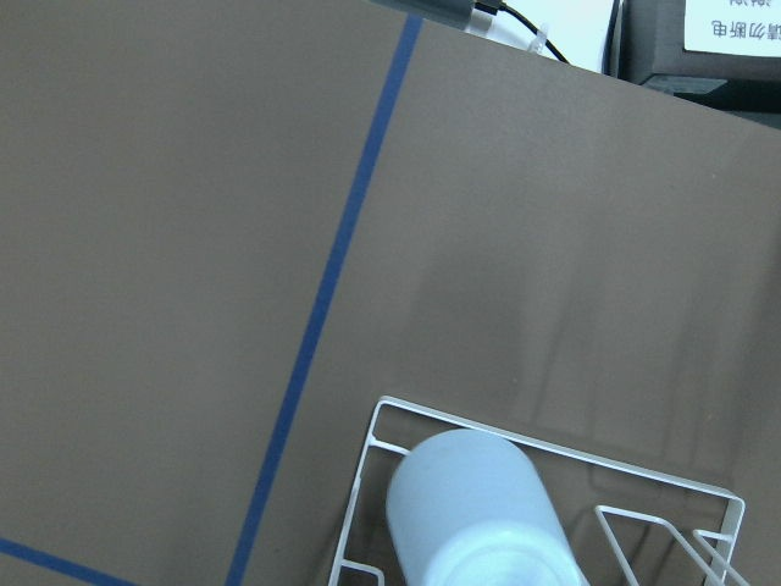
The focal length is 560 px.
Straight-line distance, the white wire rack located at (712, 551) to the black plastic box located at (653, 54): 12.2 in.
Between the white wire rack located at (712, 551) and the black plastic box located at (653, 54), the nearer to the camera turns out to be the white wire rack.
